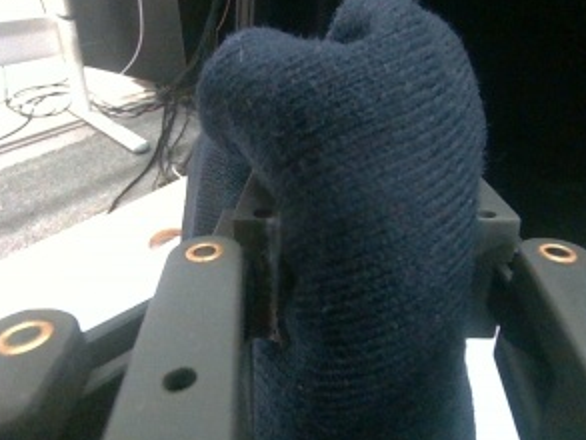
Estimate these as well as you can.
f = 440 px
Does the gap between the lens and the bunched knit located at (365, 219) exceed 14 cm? no
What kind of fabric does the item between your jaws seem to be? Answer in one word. Knit
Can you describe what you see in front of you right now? A folded piece of dark ribbed fabric is held upright between the two jaws of my gripper. Behind it are a pale surface, a grey floor with tangled cables, and the white leg of a piece of furniture.
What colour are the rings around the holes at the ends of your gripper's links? The rings are a coppery gold colour.
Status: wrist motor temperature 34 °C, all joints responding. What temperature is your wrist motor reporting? 34 °C
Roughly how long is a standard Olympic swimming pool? 50 metres
